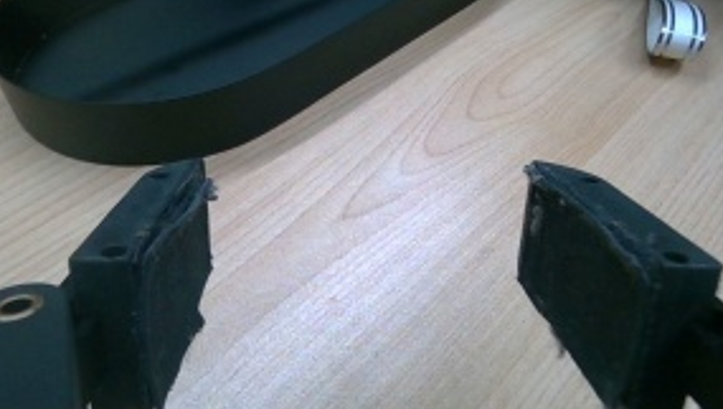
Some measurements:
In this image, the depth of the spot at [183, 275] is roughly 87 mm.
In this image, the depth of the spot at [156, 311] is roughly 75 mm.
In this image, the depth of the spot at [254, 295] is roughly 173 mm.
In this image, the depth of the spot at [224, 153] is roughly 215 mm.
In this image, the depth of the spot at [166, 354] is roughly 79 mm.
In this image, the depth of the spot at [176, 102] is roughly 192 mm.
